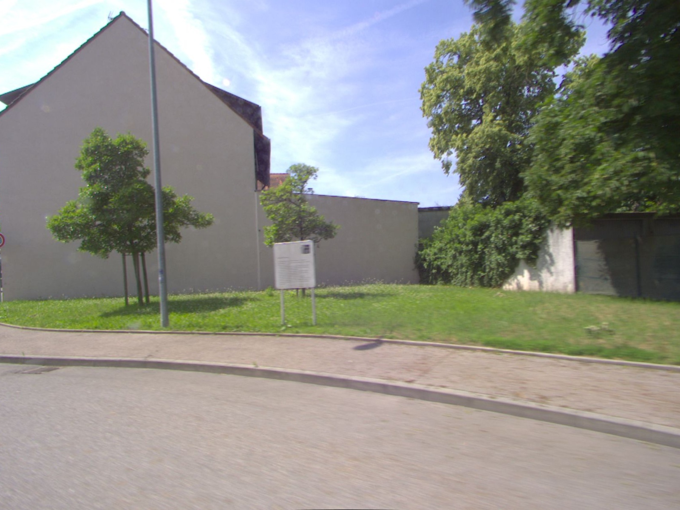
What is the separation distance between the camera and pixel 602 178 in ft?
27.6

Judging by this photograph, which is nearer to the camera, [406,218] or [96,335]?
[96,335]

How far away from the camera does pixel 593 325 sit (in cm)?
664

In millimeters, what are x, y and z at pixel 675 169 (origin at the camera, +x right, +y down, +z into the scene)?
(6064, -1489, 7507)

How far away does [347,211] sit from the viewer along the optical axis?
19.7 m

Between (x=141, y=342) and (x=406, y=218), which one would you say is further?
(x=406, y=218)

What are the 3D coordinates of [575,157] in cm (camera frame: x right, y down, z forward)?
(579, -230, 1022)

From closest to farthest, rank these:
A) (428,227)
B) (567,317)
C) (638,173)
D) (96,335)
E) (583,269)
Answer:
(567,317) → (638,173) → (96,335) → (583,269) → (428,227)

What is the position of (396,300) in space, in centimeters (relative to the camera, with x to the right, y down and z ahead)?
(153, 118, 1124)

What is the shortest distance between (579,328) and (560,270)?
6.87 metres

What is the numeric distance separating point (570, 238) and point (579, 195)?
3.23 metres

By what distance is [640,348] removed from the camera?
18.0 feet

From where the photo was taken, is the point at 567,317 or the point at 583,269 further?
the point at 583,269

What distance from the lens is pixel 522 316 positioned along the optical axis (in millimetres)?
7704

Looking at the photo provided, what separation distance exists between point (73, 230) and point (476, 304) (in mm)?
10555

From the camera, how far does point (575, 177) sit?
9.48 metres

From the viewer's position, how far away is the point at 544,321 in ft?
24.0

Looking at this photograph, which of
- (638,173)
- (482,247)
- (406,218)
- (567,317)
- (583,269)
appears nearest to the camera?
(567,317)

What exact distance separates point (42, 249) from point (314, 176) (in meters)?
12.1

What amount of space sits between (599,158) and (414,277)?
12.3 metres

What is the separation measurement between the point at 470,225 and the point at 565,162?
19.9 ft

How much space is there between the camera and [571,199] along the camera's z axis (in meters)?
9.53

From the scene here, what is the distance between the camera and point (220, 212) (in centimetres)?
1842
